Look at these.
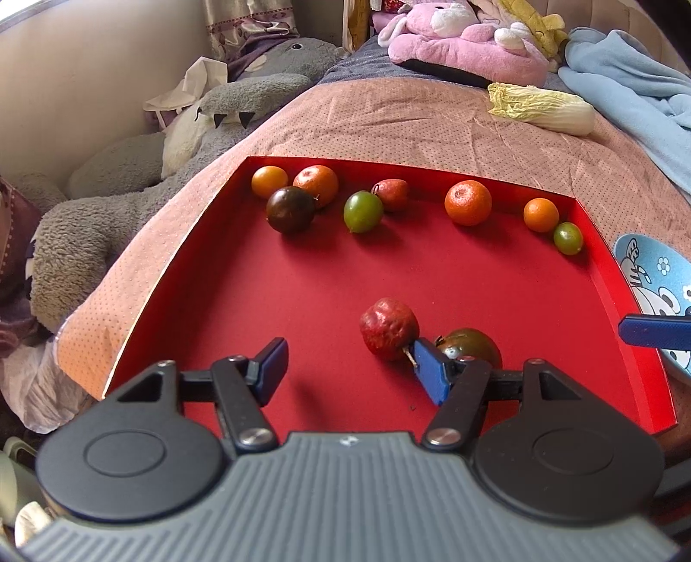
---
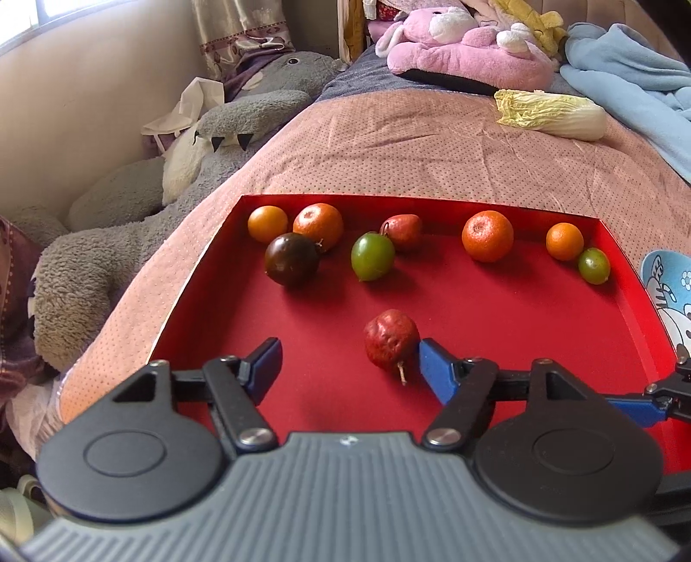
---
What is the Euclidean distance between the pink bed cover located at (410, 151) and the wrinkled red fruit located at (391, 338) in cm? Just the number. 28.2
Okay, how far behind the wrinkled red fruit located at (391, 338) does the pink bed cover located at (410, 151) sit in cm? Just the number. 21.2
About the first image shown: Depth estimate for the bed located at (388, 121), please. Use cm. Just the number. 41.0
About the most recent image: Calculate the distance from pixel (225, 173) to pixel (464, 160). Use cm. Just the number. 58.6
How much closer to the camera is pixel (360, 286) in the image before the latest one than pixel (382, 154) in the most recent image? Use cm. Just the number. 14.3
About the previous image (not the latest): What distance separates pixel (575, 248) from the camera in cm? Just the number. 23.6
